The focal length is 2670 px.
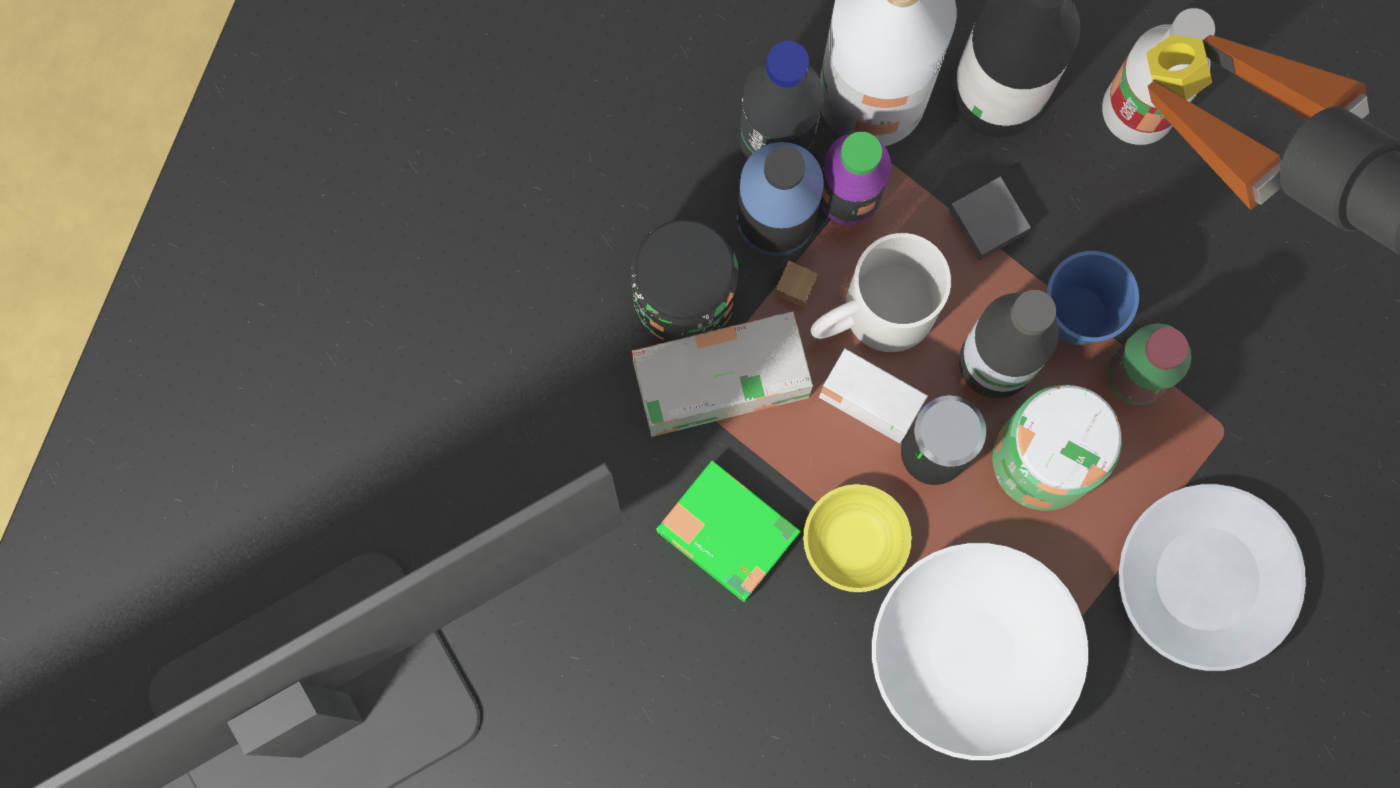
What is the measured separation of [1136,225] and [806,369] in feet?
0.998

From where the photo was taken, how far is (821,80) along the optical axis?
209.2cm

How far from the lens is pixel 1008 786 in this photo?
2070 mm

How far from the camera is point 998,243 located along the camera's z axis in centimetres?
210.5

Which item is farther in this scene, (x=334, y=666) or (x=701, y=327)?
(x=701, y=327)

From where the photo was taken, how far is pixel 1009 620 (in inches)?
81.97

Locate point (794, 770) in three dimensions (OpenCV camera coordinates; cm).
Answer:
(7.3, 29.2, 207.0)

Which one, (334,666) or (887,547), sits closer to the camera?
(334,666)

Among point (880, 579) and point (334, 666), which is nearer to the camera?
point (334, 666)

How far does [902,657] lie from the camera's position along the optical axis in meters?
2.068

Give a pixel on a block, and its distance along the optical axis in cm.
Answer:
(989, 218), 210.7 cm

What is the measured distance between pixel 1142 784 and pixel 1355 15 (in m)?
0.643

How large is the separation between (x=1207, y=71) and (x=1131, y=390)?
1.146ft

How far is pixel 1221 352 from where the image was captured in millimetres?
2119

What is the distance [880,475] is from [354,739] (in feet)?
1.503

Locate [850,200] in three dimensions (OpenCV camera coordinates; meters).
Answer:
(0.115, -0.148, 2.042)

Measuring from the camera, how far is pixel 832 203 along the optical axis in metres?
2.080

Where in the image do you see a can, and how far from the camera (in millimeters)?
(943, 440), 1972 millimeters

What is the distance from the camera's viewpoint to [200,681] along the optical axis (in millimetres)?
2067
